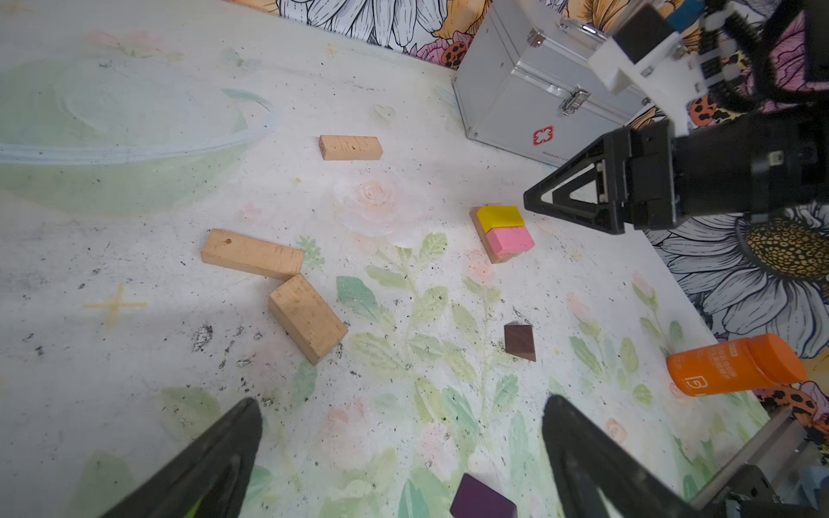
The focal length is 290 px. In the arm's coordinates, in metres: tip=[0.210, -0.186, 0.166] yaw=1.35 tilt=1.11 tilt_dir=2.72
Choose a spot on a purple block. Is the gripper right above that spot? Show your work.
Purple block: at (482, 501)
Spot straight below the gripper: (319, 445)
Gap right in the image ~ 0.124 m
Gap up in the image ~ -0.034 m
Image right, in the arm's axes = (cos(yaw), sin(yaw)) = (cos(1.35), sin(1.35)) = (0.219, 0.976)
Image up, in the arm's axes = (-sin(yaw), cos(yaw)) = (-0.976, 0.219)
Move = gap right * image right + gap up * image up = 0.124 * (0.219, 0.976) + (-0.034) * (-0.976, 0.219) = (0.060, 0.114) m
Target = tip + move = (0.210, -0.186) + (0.060, 0.114) = (0.270, -0.072) m
Distance to move = sqrt(0.060**2 + 0.114**2) = 0.129 m
Lined up (within 0.02 m)? 0.129 >= 0.02, so no
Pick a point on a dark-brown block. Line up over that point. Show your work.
Dark-brown block: at (519, 342)
Spot straight below the gripper: (319, 445)
Gap right in the image ~ 0.195 m
Gap up in the image ~ 0.090 m
Image right, in the arm's axes = (cos(yaw), sin(yaw)) = (cos(1.35), sin(1.35)) = (0.219, 0.976)
Image up, in the arm's axes = (-sin(yaw), cos(yaw)) = (-0.976, 0.219)
Move = gap right * image right + gap up * image up = 0.195 * (0.219, 0.976) + 0.090 * (-0.976, 0.219) = (-0.045, 0.210) m
Target = tip + move = (0.210, -0.186) + (-0.045, 0.210) = (0.165, 0.024) m
Distance to move = sqrt((-0.045)**2 + 0.210**2) = 0.215 m
Lined up to begin with (within 0.02 m)? 0.215 >= 0.02, so no
